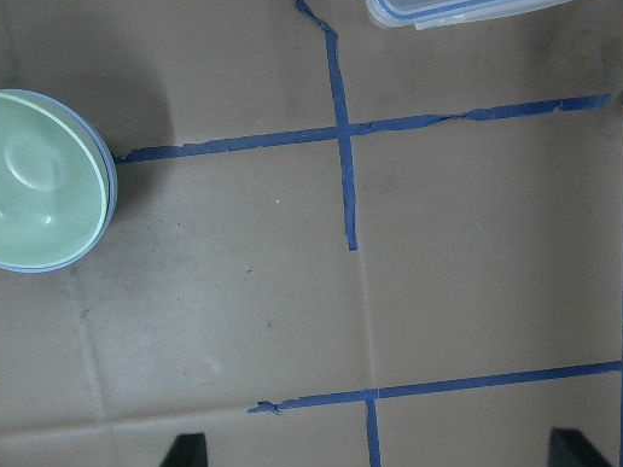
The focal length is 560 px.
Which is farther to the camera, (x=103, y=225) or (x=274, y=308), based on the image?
(x=274, y=308)

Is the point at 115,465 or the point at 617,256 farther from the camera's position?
the point at 115,465

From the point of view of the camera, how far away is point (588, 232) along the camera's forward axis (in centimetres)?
47.3

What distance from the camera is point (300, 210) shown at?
1.559 feet

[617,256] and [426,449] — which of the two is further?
[426,449]

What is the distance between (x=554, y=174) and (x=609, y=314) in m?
0.140

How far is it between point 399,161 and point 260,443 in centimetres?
29.1

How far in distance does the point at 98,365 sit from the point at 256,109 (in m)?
0.270

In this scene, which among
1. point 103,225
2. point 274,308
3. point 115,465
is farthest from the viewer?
point 115,465

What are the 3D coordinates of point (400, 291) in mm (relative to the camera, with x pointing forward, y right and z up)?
(488, 78, -51)

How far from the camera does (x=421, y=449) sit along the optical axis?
1.713ft

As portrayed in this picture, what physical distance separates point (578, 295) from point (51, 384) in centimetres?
48.2

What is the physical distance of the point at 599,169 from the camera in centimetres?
46.1

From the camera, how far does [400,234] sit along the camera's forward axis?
47.7 centimetres

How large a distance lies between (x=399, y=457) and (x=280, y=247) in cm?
23.3

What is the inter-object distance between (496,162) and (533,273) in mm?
105

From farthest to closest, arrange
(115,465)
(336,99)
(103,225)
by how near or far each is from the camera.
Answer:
(115,465)
(336,99)
(103,225)

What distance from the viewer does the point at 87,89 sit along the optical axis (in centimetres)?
46.1

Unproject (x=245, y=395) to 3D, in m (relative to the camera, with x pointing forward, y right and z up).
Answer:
(0.514, -0.060, -0.148)

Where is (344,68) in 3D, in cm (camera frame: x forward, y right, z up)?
(44.9, 2.7, 13.3)

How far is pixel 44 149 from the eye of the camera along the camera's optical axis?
17.90 inches

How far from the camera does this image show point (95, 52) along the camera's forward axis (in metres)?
0.453

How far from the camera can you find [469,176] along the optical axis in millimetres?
465
